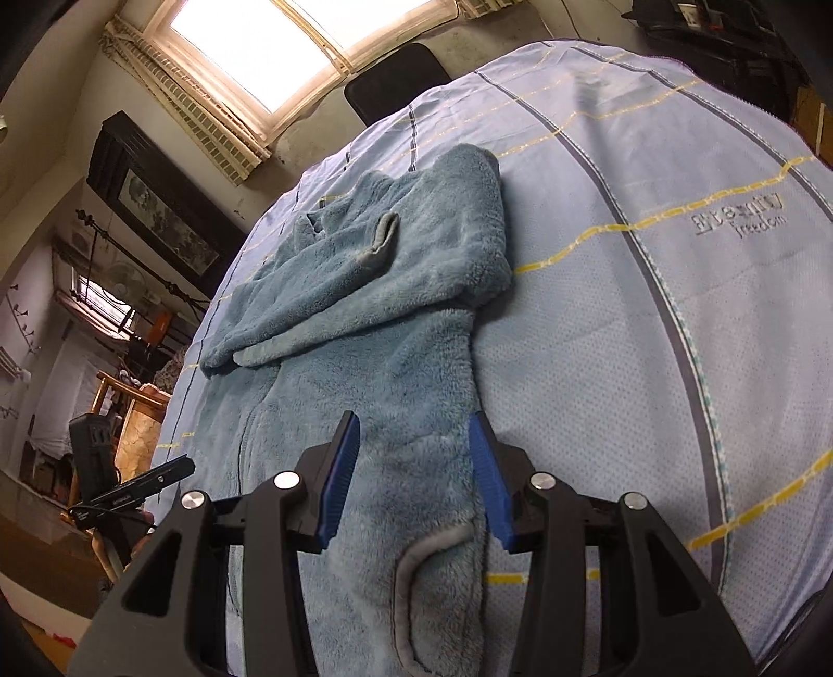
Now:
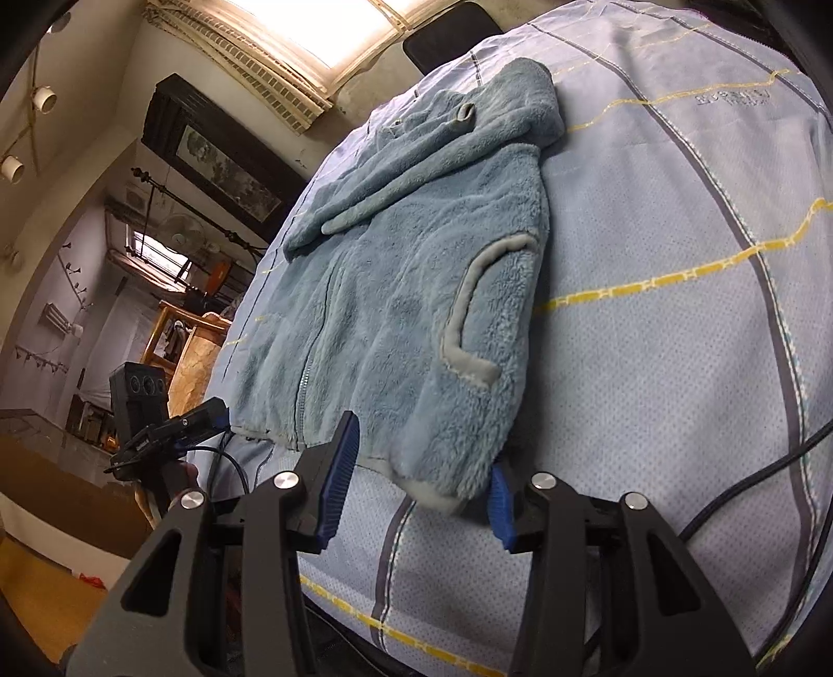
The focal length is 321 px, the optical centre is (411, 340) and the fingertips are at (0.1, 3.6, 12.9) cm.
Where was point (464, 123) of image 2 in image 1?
[380, 254]
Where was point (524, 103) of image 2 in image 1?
[460, 234]
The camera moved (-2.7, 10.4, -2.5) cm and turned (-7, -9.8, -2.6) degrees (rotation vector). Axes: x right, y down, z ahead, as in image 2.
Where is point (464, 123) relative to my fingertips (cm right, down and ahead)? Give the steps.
Same point in image 1: (380, 254)
Lens distortion: too large to triangulate
Estimated depth ≈ 22.9 cm
Right of the camera ≈ 4.6 cm
Down from the camera ≈ -18.9 cm
Offset = (right, down, depth) - fingertips = (4.6, -18.9, 22.9) - (0.1, 3.6, 12.9) = (4.5, -22.5, 10.0) cm
Is that point where the fingertips would close? no
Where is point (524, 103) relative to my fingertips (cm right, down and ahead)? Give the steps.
Same point in image 1: (460, 234)
Lens distortion: too large to triangulate
Estimated depth ≈ 18.9 cm
Right of the camera ≈ 8.9 cm
Down from the camera ≈ -18.6 cm
Offset = (right, down, depth) - fingertips = (8.9, -18.6, 18.9) - (0.1, 3.6, 12.9) = (8.8, -22.2, 6.0) cm
Is that point where the fingertips would close? no
